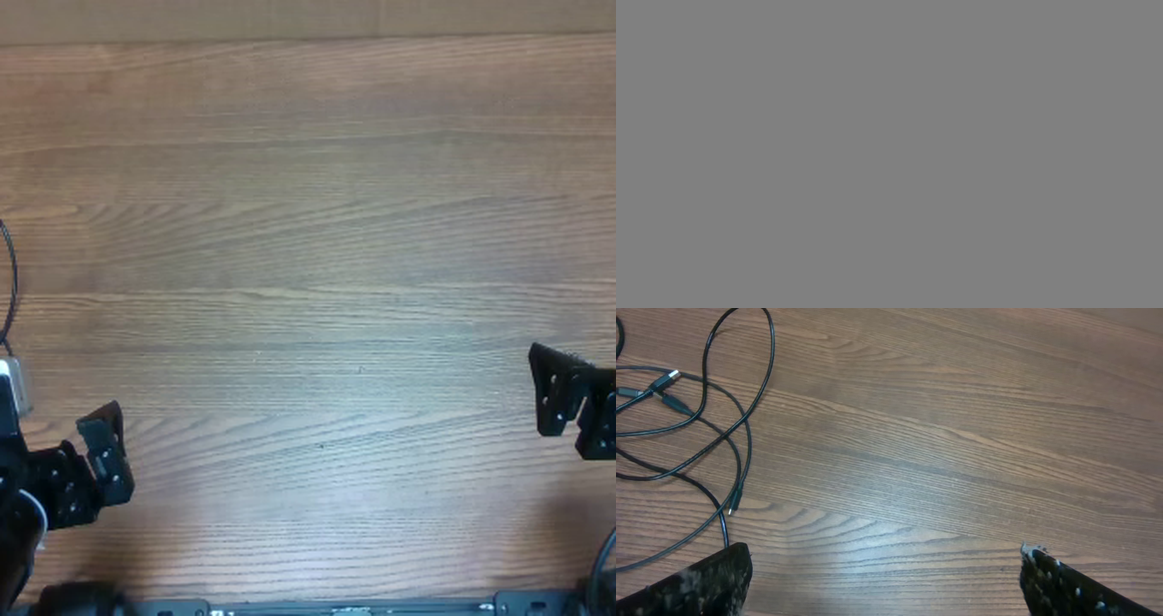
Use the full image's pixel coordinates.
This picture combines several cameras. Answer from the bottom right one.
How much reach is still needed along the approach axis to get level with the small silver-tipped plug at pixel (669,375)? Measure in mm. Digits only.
306
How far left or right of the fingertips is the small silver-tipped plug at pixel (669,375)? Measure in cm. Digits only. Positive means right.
-29.1
